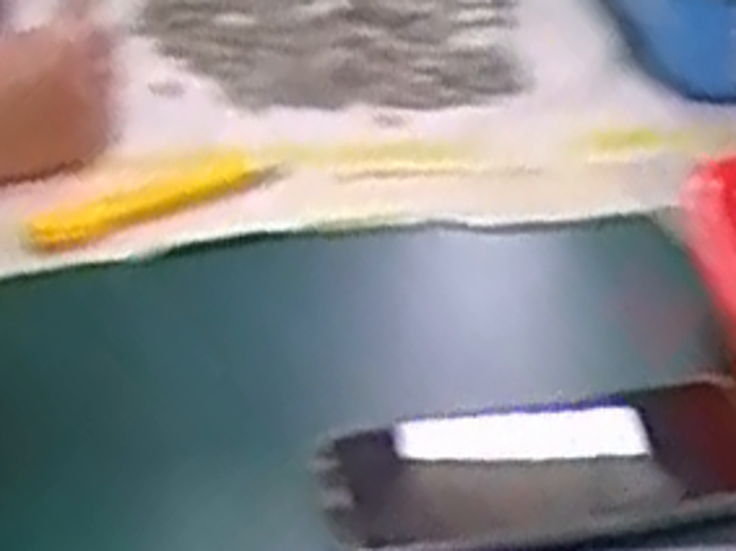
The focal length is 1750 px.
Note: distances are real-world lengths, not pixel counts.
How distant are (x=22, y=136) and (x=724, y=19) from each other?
37.2cm

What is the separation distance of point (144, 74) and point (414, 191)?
0.633ft

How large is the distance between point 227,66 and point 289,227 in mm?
193

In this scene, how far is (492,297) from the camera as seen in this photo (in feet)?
2.855

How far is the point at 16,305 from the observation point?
2.559 feet

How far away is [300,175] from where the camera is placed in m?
0.853

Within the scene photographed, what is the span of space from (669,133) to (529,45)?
0.106 metres

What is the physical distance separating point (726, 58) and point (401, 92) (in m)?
0.173

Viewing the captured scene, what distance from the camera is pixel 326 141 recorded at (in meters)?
0.902

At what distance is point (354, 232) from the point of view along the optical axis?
0.853 m

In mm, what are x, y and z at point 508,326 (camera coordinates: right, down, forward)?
(70, 25, 876)

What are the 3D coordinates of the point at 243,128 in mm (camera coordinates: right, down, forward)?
(-66, -78, 943)

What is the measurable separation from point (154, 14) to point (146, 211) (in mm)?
223

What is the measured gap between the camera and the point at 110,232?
80.5 cm

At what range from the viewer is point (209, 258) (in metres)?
0.824

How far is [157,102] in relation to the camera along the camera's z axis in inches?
37.24

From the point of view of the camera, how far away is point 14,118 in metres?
0.913

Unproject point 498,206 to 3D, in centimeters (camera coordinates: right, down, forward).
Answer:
(6.4, -3.4, 86.6)
